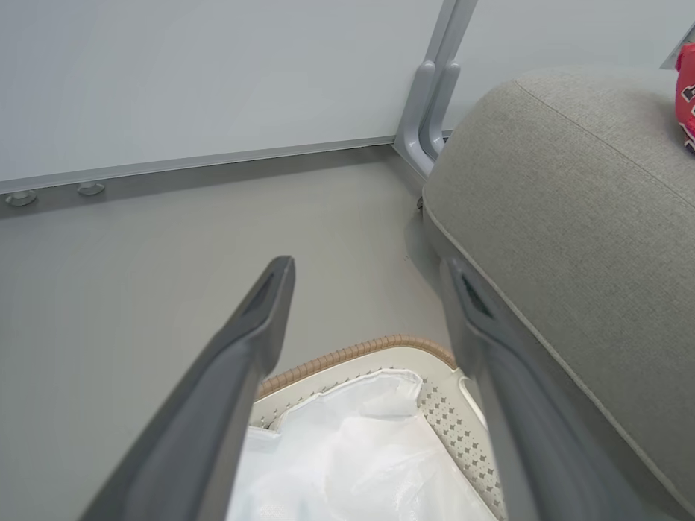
### Next, the distance between pixel (646,161) and pixel (80,180). [inches] Roughly is fine. Number only.
27

### Tell me the distance from the viewpoint to pixel (315,282). [inches] Roughly is fine. Number only.
22

### please estimate depth for pixel (80,180)
[inches] Roughly is fine. Number only.
20

### Need the closer of pixel (646,161) and pixel (583,339) to the camera.
pixel (646,161)

### Is pixel (646,212) nearer to the point the photo was taken from than pixel (143,124)?
Yes.

### Estimate the camera's range to pixel (98,109). [inches] Roughly is fine. Number only.
18

